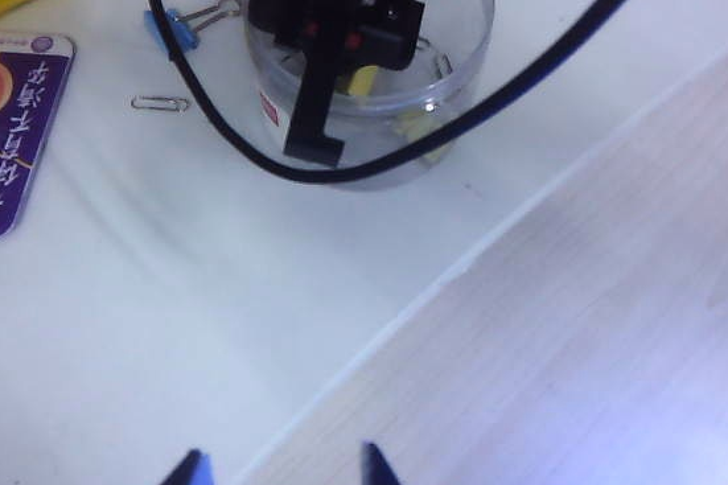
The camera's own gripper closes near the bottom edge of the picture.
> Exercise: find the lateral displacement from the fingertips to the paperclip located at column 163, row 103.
8.1 cm left.
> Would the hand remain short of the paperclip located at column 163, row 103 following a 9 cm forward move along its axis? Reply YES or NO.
YES.
